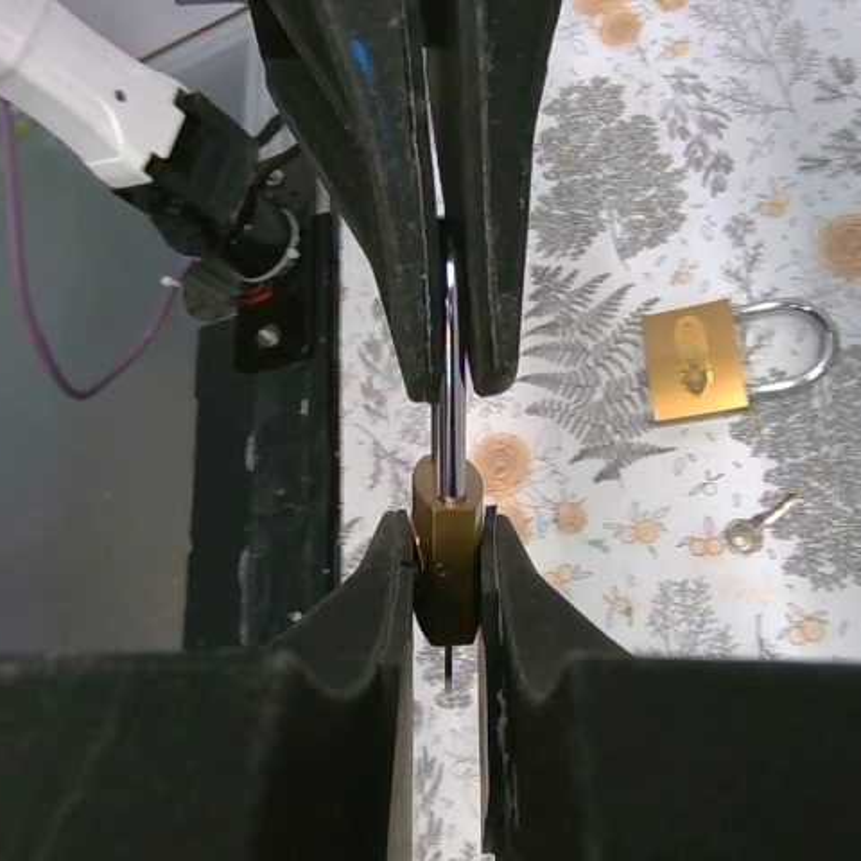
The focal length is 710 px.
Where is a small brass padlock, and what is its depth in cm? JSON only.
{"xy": [696, 375], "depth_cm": 38.8}
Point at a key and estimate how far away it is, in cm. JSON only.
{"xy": [743, 533], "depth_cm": 37.0}
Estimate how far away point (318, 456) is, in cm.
49.9
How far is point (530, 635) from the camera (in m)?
0.083
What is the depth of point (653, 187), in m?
0.452
